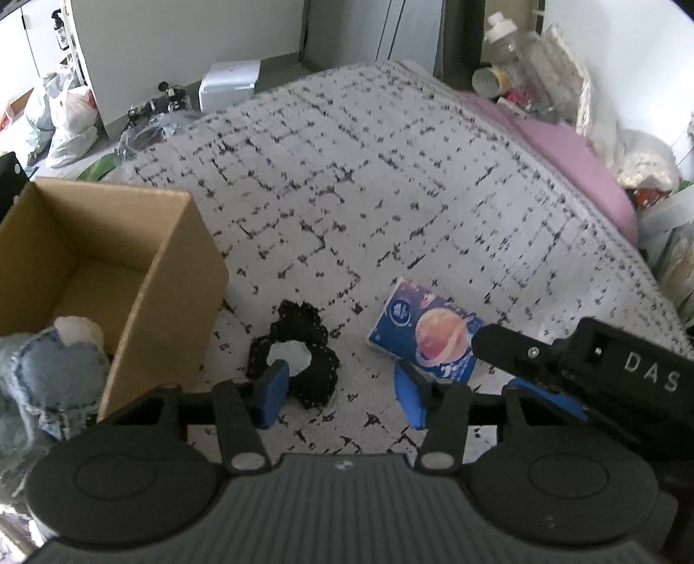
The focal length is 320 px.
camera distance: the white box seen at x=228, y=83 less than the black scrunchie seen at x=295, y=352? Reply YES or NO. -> NO.
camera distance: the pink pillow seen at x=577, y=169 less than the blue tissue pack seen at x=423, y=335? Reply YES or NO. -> NO.
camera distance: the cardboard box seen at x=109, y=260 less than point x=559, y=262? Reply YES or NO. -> YES.
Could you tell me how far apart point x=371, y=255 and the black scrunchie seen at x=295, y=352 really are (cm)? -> Roughly 10.0 centimetres.
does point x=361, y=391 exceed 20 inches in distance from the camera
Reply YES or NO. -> NO.
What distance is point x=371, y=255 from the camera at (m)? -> Roughly 0.249 metres.
